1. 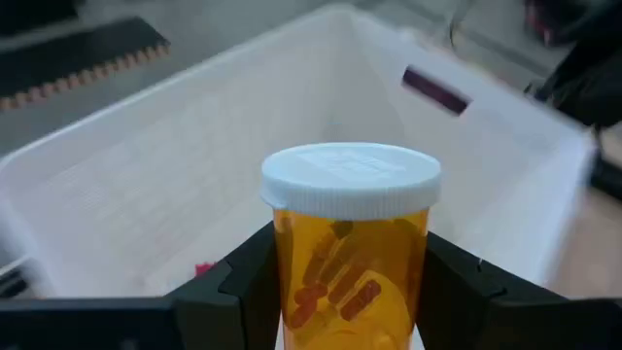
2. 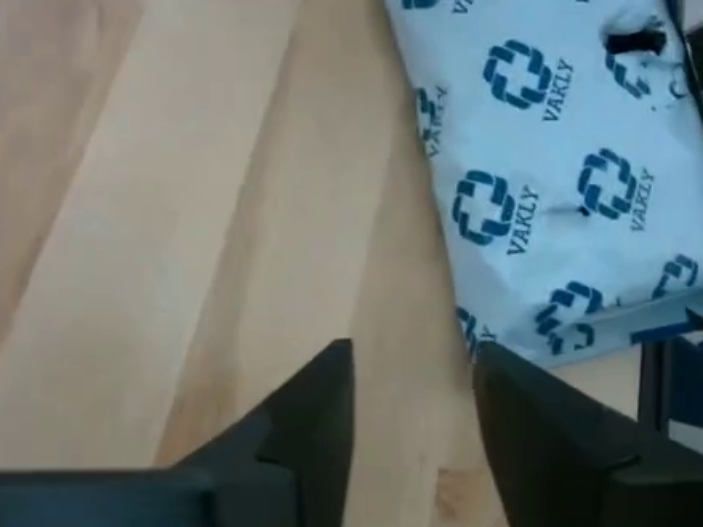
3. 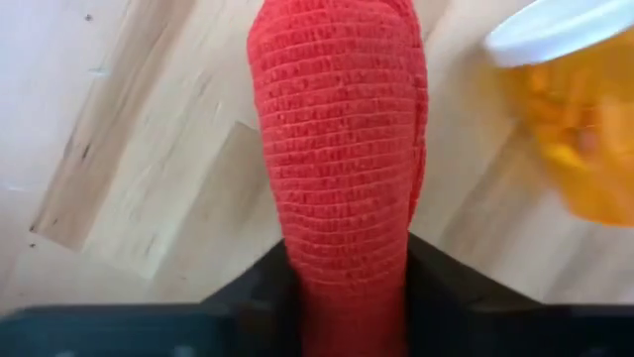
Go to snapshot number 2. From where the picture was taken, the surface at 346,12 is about 19.3 cm away.
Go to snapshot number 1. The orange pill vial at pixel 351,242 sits 7.1 cm from the camera.
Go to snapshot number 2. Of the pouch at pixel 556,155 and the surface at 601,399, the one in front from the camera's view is the pouch at pixel 556,155.
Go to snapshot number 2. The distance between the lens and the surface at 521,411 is 7.9 cm.
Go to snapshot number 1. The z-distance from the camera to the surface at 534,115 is 30.3 cm.
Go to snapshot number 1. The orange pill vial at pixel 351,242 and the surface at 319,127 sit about 42.5 cm from each other.
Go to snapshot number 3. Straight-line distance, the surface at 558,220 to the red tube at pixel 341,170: 11.5 cm.
